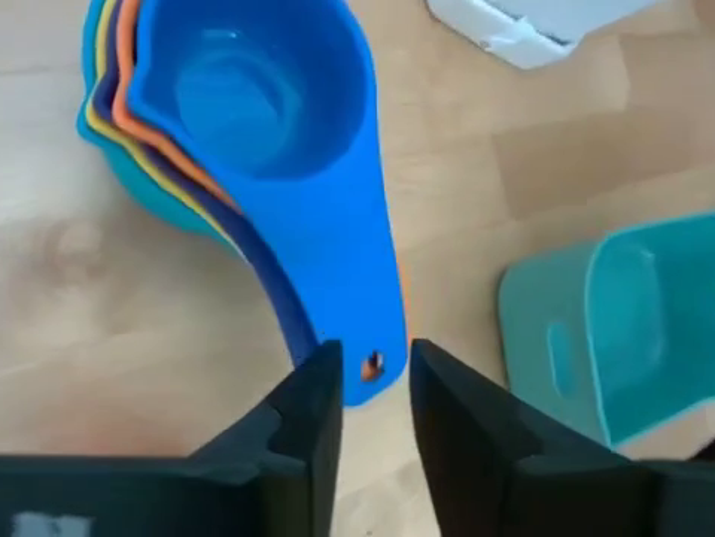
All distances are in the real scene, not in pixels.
straight-line distance the spot at pixel <115, 94> to the spot at pixel <516, 111>: 9 in
the spot at pixel <24, 157>/the spot at pixel <413, 127> closer to camera: The spot at pixel <24, 157>
the spot at pixel <136, 282> depth: 7 in
the spot at pixel <516, 111>/the spot at pixel <654, 60> closer to camera: The spot at pixel <516, 111>
